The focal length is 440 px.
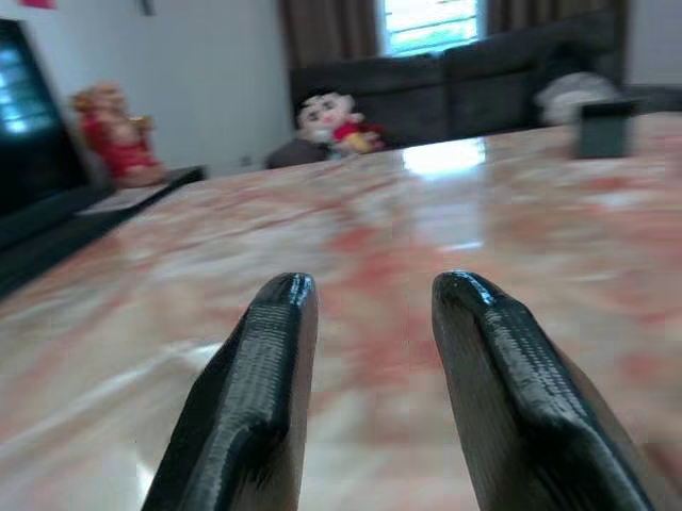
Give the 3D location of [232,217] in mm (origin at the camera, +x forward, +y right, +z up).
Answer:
(582, -150, 50)

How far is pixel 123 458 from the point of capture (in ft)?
0.718

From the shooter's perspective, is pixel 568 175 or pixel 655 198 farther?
pixel 568 175

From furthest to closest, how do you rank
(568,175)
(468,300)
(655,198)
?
1. (568,175)
2. (655,198)
3. (468,300)

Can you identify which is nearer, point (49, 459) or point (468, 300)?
point (468, 300)

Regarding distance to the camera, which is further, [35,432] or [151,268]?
[151,268]

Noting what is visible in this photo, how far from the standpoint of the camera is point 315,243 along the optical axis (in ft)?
1.457

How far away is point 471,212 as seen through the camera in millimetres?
447

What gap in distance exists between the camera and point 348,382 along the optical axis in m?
0.241

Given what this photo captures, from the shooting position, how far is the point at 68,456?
0.227 m

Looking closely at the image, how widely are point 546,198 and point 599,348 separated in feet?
0.837

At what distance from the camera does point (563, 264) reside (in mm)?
318

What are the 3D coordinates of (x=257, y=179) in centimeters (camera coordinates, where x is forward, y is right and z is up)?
(78.3, -15.7, 13.7)

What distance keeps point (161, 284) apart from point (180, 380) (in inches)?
6.86

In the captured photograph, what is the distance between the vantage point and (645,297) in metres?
0.265

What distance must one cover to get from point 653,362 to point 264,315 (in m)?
0.227

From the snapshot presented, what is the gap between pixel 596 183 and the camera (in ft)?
1.523

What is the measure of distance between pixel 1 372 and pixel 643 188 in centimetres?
58.9

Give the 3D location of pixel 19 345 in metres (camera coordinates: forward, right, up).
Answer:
(0.356, -0.269, -0.076)

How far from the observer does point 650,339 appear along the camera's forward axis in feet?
0.759

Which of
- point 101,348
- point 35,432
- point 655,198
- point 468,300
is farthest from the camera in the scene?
point 655,198

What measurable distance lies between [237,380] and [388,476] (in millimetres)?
150

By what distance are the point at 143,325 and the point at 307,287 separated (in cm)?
30.6
